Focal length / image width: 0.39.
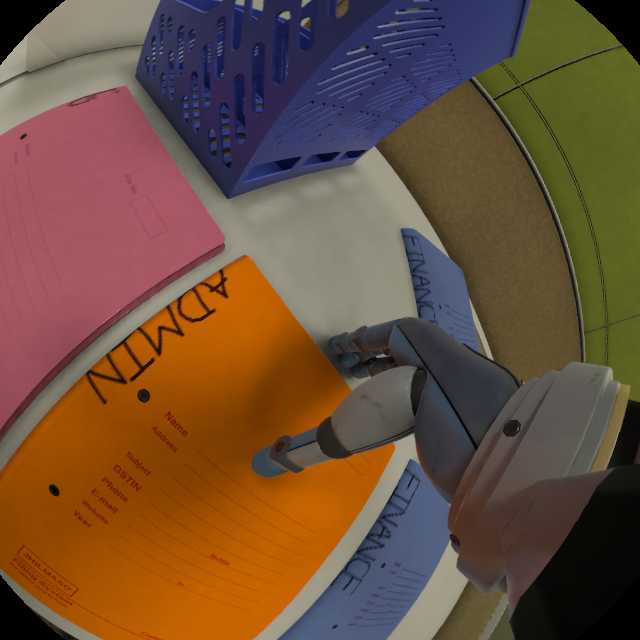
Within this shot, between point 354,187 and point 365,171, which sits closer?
point 354,187

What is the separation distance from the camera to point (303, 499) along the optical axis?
0.455 feet

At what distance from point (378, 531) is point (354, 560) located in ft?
0.119

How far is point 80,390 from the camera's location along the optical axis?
7.8cm

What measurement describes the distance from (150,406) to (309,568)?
0.169m

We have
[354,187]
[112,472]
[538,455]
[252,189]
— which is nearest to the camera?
[538,455]

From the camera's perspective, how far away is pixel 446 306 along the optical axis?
32.3cm

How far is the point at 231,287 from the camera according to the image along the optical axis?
147 millimetres

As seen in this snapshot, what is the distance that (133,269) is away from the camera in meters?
0.110

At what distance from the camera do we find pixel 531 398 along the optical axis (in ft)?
0.123

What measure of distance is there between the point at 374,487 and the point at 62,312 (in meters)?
0.257

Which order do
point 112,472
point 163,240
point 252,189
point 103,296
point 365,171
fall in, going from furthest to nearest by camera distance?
point 365,171, point 252,189, point 163,240, point 103,296, point 112,472

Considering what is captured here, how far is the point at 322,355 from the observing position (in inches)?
7.00

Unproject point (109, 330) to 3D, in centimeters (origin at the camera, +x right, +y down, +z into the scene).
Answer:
(-11.5, 0.6, 10.0)

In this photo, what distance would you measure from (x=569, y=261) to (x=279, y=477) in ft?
1.837

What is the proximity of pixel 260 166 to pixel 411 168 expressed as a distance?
341 mm

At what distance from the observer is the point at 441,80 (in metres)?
0.132

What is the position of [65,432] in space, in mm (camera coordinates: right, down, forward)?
(-128, 56, 66)

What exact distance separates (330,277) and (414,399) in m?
0.153

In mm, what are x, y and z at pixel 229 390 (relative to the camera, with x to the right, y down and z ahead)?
(-52, 40, 131)

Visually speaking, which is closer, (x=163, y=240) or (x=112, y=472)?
(x=112, y=472)

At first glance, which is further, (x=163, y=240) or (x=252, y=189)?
(x=252, y=189)

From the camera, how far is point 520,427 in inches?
1.35
